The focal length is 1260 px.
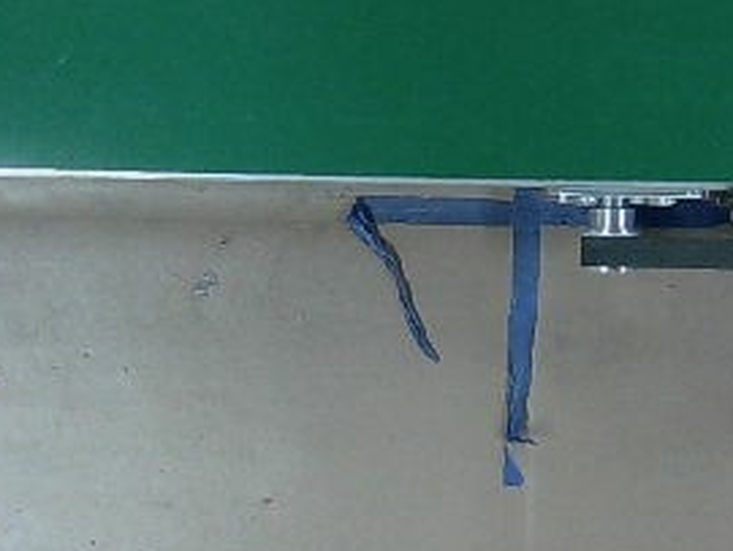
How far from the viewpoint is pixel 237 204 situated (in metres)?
0.47

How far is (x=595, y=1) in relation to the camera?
0.39m

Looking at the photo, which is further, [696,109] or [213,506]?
[213,506]

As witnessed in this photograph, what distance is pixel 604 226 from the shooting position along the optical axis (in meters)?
0.42

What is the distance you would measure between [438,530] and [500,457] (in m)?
0.04

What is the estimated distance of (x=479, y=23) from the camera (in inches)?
15.51

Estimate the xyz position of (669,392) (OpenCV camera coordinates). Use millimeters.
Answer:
(112, 43, 463)

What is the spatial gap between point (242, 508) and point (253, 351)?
0.196 ft

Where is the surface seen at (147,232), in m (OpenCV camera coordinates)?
(-0.080, -0.016, 0.470)

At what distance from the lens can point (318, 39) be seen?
1.300 ft

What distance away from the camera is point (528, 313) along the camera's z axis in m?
0.47

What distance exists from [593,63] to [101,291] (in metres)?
0.20

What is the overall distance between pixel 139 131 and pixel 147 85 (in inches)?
0.57

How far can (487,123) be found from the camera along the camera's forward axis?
393 mm

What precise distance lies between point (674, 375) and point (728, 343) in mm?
23

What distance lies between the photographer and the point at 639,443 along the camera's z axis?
464mm

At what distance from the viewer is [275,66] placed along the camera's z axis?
0.40 m

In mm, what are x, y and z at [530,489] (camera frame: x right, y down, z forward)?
(61, 80, 466)

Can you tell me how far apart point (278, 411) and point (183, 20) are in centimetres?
15.0

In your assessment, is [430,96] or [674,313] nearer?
[430,96]
